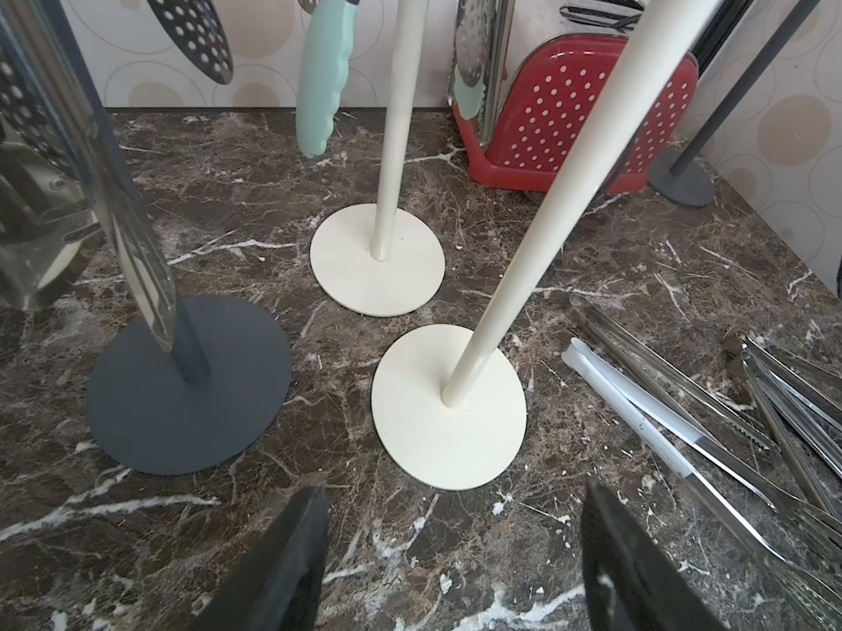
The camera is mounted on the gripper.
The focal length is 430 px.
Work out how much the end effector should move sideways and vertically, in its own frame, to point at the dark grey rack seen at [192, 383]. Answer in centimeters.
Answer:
left by 19.8 cm; down by 13.2 cm
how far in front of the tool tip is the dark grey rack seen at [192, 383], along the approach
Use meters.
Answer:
0.190 m
